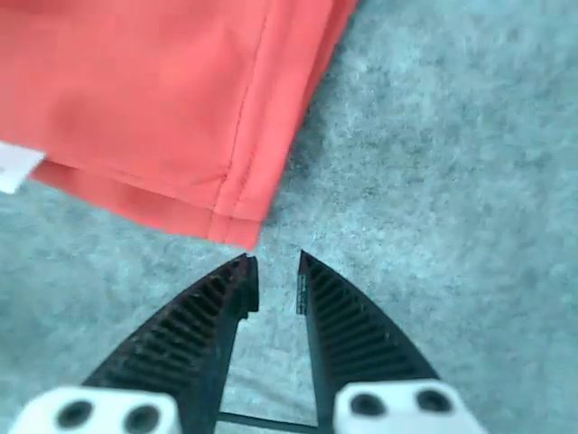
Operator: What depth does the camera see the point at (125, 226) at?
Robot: 15.4 centimeters, roughly.
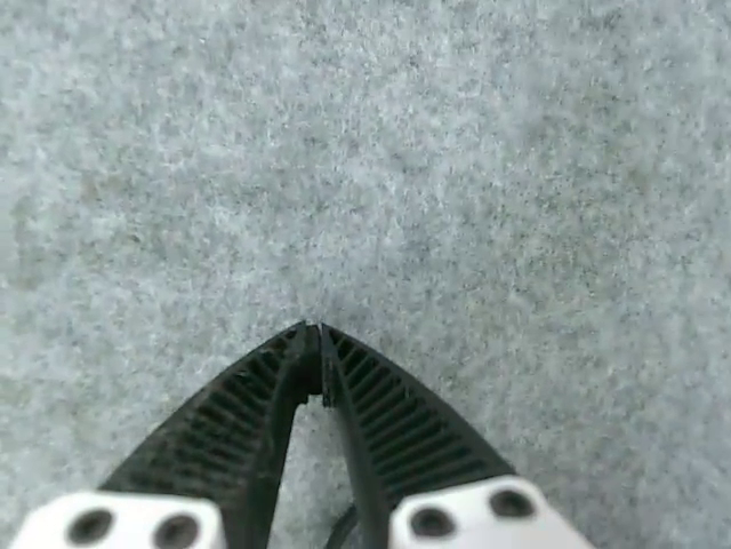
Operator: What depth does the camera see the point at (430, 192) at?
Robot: 13.5 centimeters, roughly.
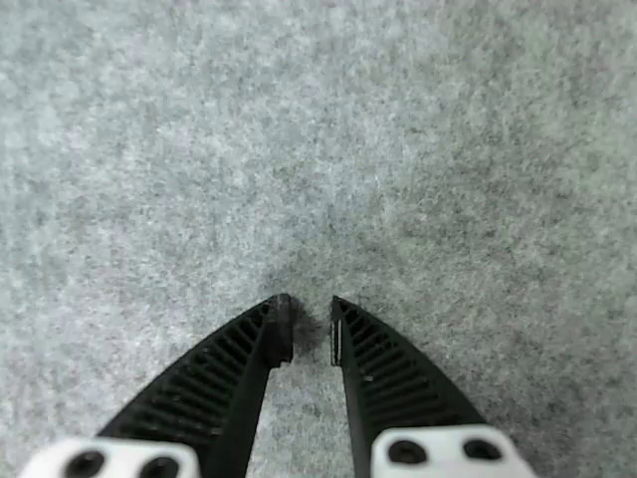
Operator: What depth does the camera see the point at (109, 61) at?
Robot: 11.6 centimeters, roughly.
